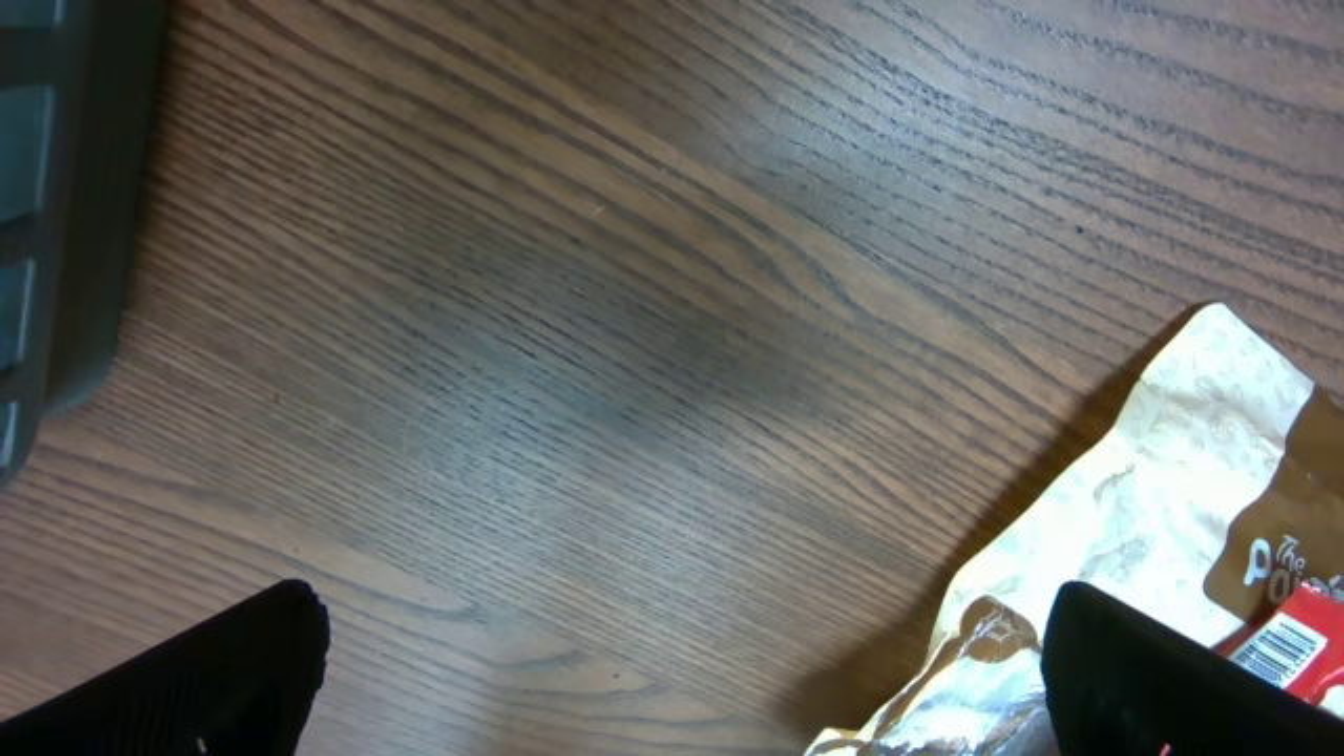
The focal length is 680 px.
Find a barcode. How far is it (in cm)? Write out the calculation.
Location: (1286, 647)
Edge pixels: (1260, 630), (1300, 670)
Apparent size = √((1300 - 1260)² + (670 - 630)²) = 57 px
Physical size ≈ 1.6 cm
Depth = focal length · physical size / apparent size = 680 · 1.6 / 57 = 19.1 cm
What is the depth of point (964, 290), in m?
0.182
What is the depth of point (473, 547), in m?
0.221
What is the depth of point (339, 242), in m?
0.183
